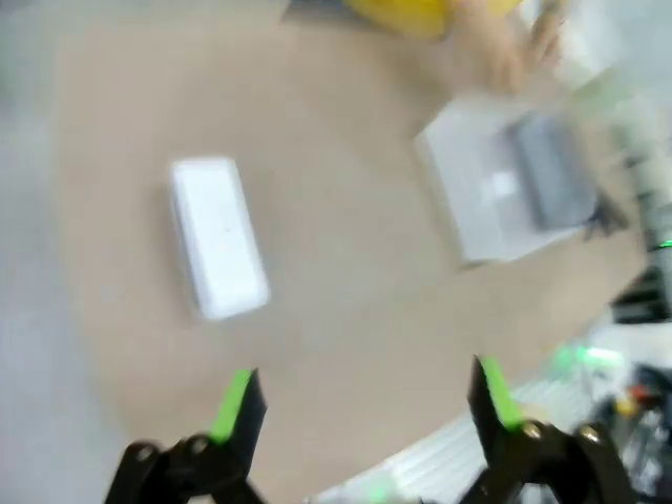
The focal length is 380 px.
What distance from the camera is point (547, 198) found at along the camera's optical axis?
547mm

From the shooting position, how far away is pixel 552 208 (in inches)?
21.35

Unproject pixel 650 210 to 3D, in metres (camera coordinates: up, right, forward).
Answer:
(0.237, 1.578, 1.435)

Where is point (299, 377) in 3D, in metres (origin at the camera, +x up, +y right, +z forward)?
(-0.125, -0.038, 0.385)

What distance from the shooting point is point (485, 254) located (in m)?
0.467

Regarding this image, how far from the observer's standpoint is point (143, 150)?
34.8 cm

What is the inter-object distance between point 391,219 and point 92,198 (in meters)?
0.338

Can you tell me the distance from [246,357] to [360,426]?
0.508 feet

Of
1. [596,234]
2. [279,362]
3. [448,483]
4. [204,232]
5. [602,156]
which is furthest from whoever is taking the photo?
[602,156]

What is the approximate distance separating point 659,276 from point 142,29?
7.542 ft

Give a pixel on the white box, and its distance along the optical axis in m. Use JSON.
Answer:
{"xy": [216, 236], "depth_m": 0.299}

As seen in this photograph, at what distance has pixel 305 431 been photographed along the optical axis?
1.241 ft

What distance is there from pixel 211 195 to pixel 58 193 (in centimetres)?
17.3

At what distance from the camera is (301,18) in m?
0.456

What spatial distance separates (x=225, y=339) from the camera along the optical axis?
0.359m

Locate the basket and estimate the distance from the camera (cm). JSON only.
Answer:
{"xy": [471, 201], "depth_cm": 46.0}

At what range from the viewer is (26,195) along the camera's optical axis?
29.0 cm

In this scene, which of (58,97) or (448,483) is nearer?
(58,97)

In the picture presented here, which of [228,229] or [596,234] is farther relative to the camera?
[596,234]
